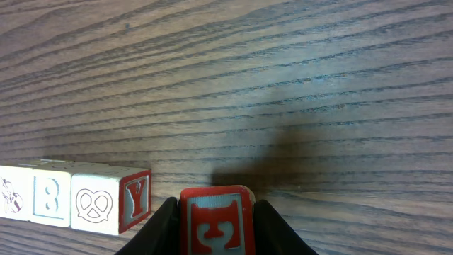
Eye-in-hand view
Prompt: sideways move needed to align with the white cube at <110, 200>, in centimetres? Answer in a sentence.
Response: The arm's lateral step to align the jaws with the white cube at <110, 200> is 5.8 centimetres left.

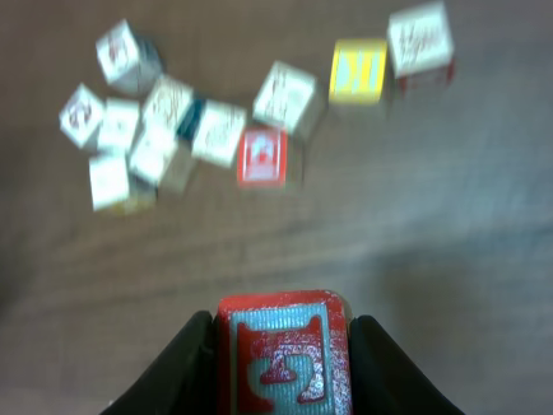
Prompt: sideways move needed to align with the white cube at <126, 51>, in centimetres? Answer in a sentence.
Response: The arm's lateral step to align the jaws with the white cube at <126, 51> is 12.0 centimetres left.

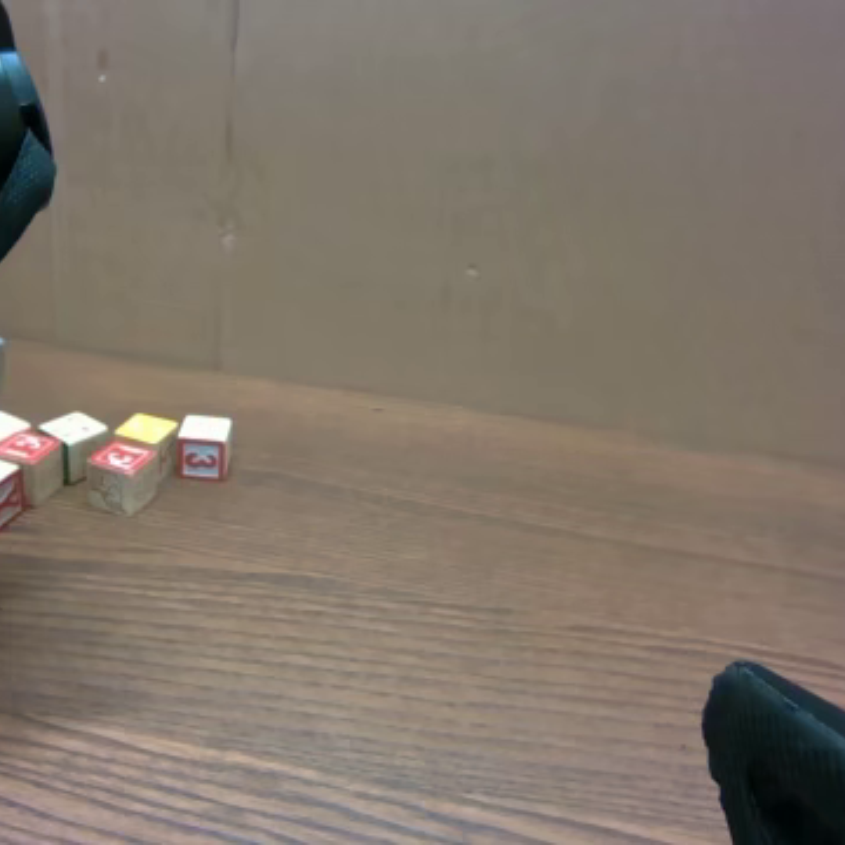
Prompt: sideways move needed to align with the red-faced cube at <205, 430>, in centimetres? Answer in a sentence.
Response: The arm's lateral step to align the jaws with the red-faced cube at <205, 430> is 8.8 centimetres left.

